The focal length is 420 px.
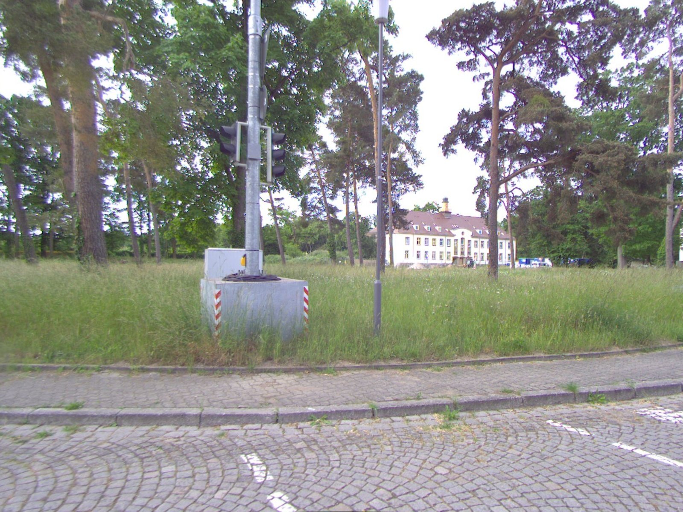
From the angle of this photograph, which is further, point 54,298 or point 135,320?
point 54,298

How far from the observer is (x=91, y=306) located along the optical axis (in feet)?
21.9

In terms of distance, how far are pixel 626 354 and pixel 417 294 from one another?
3.47 m

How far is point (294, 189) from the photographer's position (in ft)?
66.3

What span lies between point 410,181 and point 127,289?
5333 cm

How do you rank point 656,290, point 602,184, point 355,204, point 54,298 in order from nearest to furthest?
point 54,298 → point 656,290 → point 602,184 → point 355,204

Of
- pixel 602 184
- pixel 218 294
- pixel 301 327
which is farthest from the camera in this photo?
pixel 602 184

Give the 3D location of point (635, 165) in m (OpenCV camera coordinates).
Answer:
(10.22, -3.02, 14.53)

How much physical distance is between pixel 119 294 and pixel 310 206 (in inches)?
2203

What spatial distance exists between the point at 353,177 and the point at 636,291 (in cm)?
4685

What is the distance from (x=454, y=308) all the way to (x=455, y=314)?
72 centimetres

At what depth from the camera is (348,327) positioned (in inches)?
256

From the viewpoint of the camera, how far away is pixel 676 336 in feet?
25.8

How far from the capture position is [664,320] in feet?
26.4

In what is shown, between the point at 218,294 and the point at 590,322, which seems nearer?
the point at 218,294

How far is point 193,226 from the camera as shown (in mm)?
20053

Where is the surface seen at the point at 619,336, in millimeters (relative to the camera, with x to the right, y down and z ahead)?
(4787, 1336, 7192)

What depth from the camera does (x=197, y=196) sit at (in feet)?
61.0

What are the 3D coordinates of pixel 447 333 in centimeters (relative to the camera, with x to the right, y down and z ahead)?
(176, 123, 694)

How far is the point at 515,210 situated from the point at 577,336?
1328 cm

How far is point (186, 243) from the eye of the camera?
786 inches

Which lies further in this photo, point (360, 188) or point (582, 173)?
point (360, 188)

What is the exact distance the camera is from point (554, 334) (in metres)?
6.94
